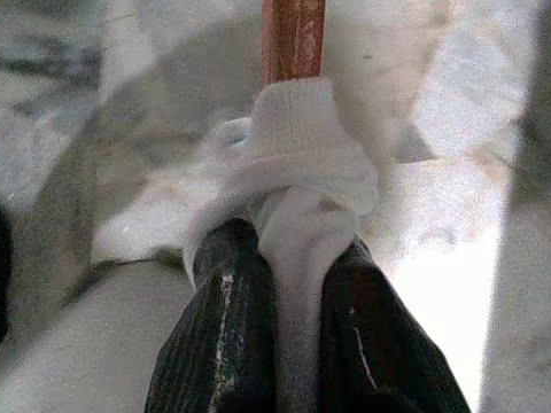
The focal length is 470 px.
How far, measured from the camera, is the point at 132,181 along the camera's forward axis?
0.625 m

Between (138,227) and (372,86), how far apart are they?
0.377m

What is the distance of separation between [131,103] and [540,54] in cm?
57.0

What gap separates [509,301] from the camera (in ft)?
2.304

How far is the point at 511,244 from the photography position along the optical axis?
0.699 metres

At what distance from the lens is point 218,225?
92 mm

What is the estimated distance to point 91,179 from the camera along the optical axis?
2.036 feet

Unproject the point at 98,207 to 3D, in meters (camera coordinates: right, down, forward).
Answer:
(-0.241, 0.001, 0.621)

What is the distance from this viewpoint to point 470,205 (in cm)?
69.0

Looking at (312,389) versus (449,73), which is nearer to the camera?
(312,389)

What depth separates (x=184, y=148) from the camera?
0.630m

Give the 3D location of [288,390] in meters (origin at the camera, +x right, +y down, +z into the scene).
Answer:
(0.002, 0.027, 0.068)

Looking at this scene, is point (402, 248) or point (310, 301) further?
point (402, 248)

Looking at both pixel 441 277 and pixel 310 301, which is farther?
pixel 441 277

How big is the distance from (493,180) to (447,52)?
19.2 centimetres

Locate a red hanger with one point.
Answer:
(293, 10)

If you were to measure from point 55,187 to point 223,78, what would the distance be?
27.1 centimetres

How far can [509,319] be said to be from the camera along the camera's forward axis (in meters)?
0.704
